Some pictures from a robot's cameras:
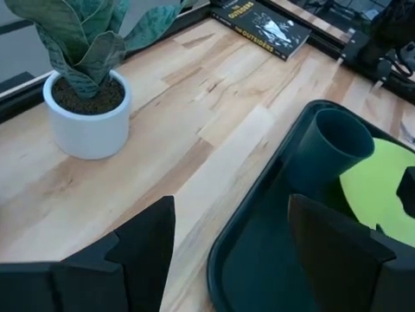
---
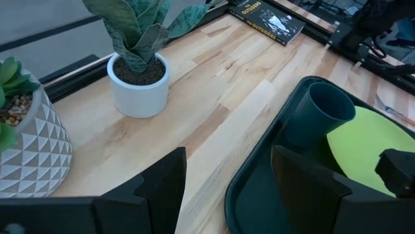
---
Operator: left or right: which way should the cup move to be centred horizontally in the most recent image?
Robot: left
